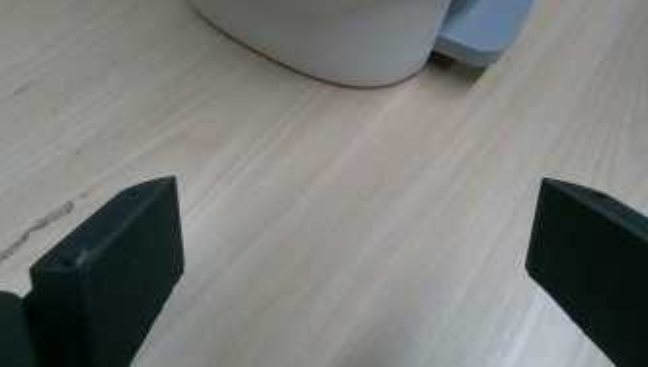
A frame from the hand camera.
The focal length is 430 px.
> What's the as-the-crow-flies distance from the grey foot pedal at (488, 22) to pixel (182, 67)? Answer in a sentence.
The distance is about 17.0 centimeters.
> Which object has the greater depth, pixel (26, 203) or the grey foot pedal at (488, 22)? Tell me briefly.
The grey foot pedal at (488, 22), I'd say.
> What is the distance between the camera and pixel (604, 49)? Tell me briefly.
26.6 centimeters.
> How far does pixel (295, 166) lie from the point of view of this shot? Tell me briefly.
About 20.3 centimeters.
